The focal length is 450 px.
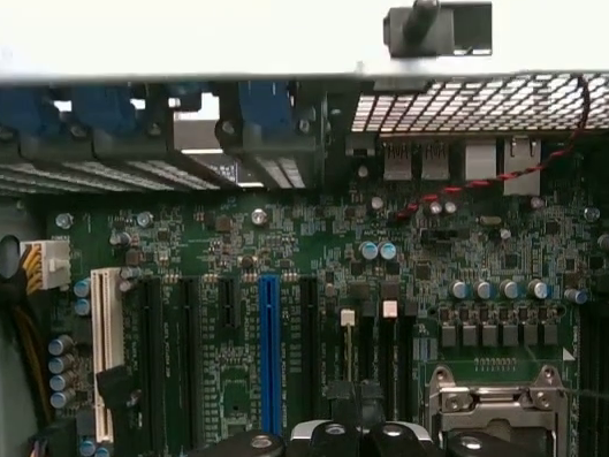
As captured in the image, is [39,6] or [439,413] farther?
[439,413]

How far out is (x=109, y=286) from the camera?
0.745 ft

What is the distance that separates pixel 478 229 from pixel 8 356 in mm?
243

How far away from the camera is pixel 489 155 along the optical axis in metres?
0.20

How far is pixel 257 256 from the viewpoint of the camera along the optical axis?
0.24m

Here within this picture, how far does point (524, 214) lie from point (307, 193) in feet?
0.37

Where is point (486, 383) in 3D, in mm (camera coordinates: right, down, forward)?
(96, 82, 230)

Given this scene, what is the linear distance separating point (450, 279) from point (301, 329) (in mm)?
82

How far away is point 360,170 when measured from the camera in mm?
223

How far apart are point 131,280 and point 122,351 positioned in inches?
1.53

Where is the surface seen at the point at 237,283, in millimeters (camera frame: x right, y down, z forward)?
(-34, 28, 233)

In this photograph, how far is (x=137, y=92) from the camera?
12.3 centimetres

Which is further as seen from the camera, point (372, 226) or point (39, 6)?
point (372, 226)

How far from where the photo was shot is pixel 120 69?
0.09 metres

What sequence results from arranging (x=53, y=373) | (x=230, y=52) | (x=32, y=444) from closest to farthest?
(x=230, y=52) → (x=32, y=444) → (x=53, y=373)

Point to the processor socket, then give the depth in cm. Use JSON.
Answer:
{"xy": [500, 397], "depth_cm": 22.6}

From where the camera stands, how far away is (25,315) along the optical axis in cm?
22.0

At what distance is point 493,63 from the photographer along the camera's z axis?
84mm
